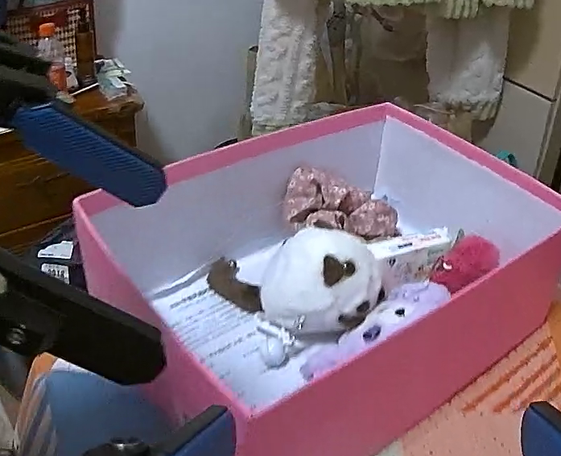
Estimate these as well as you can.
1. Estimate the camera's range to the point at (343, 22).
It's roughly 157.4 cm from the lens.
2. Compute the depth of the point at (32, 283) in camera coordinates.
Roughly 12.4 cm from the viewpoint.
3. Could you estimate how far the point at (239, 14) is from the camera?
It's about 162.6 cm away.
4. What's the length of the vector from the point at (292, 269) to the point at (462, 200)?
That's roughly 16.7 cm.
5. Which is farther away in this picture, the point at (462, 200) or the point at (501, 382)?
The point at (462, 200) lies farther out.
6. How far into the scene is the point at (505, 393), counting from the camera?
Roughly 38.6 cm from the viewpoint.
